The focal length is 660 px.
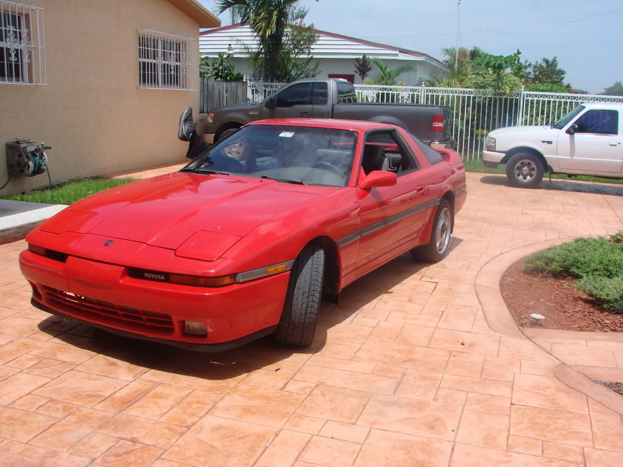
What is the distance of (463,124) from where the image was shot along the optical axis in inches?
670

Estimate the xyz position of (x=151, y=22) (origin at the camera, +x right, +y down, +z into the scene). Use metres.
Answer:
(-3.30, -4.35, 13.62)

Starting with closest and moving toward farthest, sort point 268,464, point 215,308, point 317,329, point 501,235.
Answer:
point 268,464, point 215,308, point 317,329, point 501,235

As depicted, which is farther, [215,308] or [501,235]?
[501,235]

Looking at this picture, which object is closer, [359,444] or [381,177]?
[359,444]

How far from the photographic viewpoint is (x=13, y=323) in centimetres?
491

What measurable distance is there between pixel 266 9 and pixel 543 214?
11959 mm

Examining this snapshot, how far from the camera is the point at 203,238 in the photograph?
13.4 feet

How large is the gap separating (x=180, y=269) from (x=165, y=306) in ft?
0.78

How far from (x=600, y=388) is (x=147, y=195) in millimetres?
3366

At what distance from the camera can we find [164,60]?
47.2 feet

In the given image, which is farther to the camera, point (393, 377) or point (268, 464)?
point (393, 377)

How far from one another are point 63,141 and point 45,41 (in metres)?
1.65

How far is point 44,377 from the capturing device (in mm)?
4020

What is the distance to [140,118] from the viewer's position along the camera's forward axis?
13.5 m

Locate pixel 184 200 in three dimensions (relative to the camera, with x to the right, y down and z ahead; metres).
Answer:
(-0.90, -0.23, 4.69)

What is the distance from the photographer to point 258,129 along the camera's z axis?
5.93 m

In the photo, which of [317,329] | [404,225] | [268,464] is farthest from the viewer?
[404,225]

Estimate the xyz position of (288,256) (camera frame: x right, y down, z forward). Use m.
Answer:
(-0.15, 0.15, 4.25)

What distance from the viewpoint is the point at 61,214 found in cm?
476

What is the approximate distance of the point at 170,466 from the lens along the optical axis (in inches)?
124

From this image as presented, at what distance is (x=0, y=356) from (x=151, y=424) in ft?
4.71

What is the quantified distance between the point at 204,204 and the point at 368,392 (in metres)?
1.68
